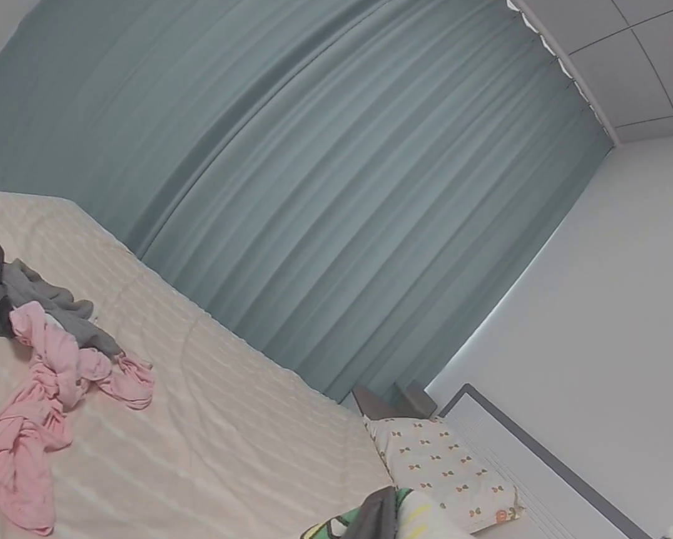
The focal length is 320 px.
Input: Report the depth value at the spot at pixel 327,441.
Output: 98.5 cm.
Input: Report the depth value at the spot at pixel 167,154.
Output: 148.4 cm.
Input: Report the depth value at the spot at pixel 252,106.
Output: 151.2 cm.
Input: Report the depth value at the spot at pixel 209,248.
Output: 155.0 cm.
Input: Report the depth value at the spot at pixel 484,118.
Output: 166.6 cm.
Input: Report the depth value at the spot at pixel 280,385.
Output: 116.7 cm.
